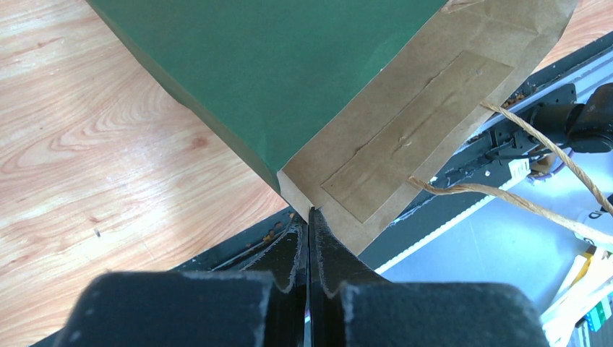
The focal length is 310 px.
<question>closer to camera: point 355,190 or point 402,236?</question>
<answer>Point 355,190.</answer>
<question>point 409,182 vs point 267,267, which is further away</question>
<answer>Point 409,182.</answer>
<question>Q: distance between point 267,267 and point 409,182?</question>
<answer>13.9 centimeters.</answer>
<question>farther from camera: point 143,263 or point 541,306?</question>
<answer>Point 541,306.</answer>
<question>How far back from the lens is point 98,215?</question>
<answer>31.8 centimeters.</answer>
